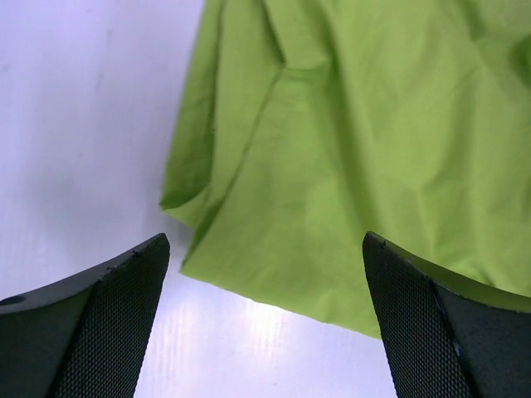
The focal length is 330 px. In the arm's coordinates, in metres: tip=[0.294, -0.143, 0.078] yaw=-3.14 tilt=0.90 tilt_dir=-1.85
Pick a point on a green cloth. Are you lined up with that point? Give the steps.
Green cloth: pixel (338, 119)
Going straight down, the gripper lands at: (228, 226)
Offset right in the picture ≈ 0.076 m
Offset up in the picture ≈ 0.071 m
Picture right, in the arm's axes = (cos(yaw), sin(yaw)) = (cos(-3.14), sin(-3.14)) = (-1.000, -0.002)
Picture up, in the arm's axes = (-sin(yaw), cos(yaw)) = (0.002, -1.000)
Move = offset right × picture right + offset up × picture up = 0.076 × (-1.000, -0.002) + 0.071 × (0.002, -1.000) = (-0.076, -0.071) m
Target = tip + move = (0.294, -0.143) + (-0.076, -0.071) = (0.218, -0.214) m
Length of the move = √((-0.076)² + (-0.071)²) = 0.104 m
Lined up (within 0.02 m)? 0.104 ≥ 0.02, so no
